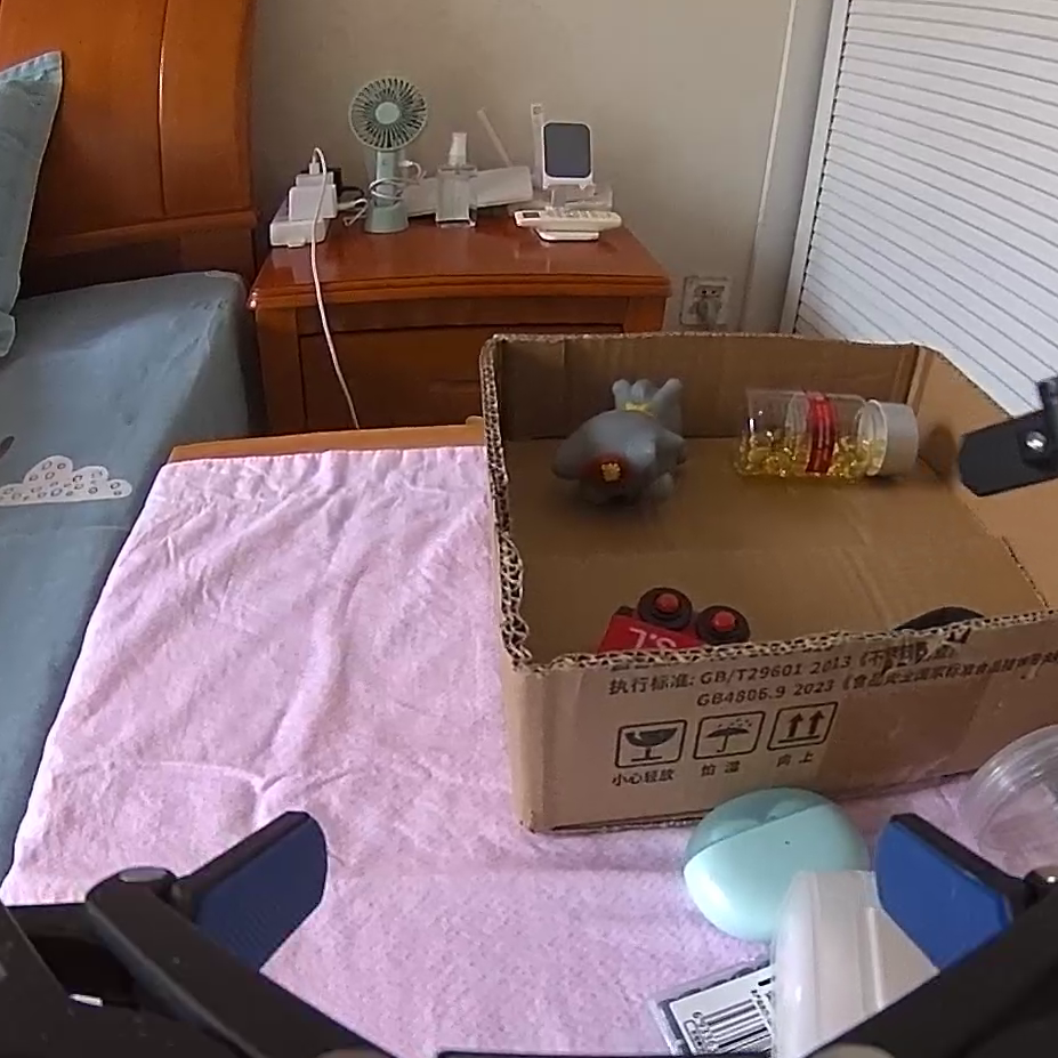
### After a pan to centre the pink cloth located at (291,638) that goes twice as far as needed, on which side of centre does the pink cloth located at (291,638) end up, left or right?
Right

### The left gripper takes the brown cardboard box located at (837,700) and the right gripper takes the grey toy animal, both held across their width. Which gripper is opened further, right arm or left arm?
Left arm

### To move the pill bottle located at (798,431) toward the middle of the image, do I slide it left or right?
Left

### If a gripper can open just wide enough to grasp the grey toy animal, can it open wide enough to grasp the brown cardboard box located at (837,700)?
No

### Suppose the frame were flipped horizontally; would the pill bottle located at (798,431) then be rightward of the grey toy animal?
No

